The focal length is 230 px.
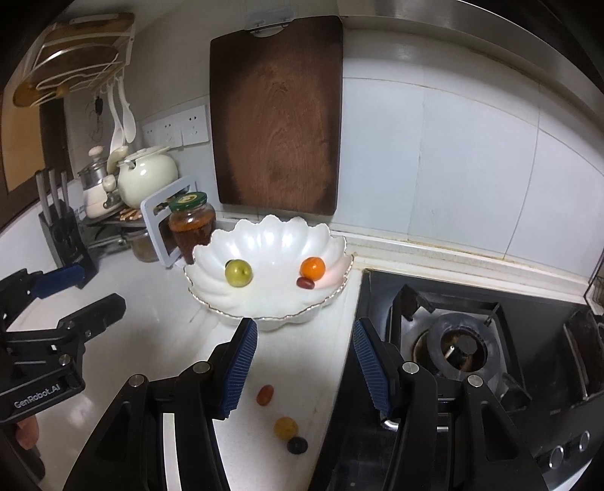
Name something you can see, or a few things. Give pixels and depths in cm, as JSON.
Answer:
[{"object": "red oval fruit", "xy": [265, 395], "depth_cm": 24.1}]

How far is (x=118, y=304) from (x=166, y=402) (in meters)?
0.093

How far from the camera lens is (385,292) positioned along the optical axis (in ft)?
1.288

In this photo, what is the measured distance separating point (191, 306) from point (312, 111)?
399 mm

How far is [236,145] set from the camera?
16.19 inches

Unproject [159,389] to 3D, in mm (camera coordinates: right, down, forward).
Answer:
(-54, 48, 63)

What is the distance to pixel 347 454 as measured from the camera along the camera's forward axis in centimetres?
18.3

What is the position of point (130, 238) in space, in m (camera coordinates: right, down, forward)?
(-0.402, -0.048, 0.423)

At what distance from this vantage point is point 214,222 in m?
0.447

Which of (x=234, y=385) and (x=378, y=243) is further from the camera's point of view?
(x=378, y=243)

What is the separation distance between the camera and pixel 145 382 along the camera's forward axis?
0.061 m

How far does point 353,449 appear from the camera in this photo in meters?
0.187

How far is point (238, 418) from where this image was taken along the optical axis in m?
0.224

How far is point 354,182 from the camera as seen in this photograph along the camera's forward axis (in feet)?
1.385

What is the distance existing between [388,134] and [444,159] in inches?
4.43

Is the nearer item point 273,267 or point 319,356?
point 319,356

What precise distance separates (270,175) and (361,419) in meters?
0.428

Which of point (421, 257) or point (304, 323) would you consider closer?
point (304, 323)
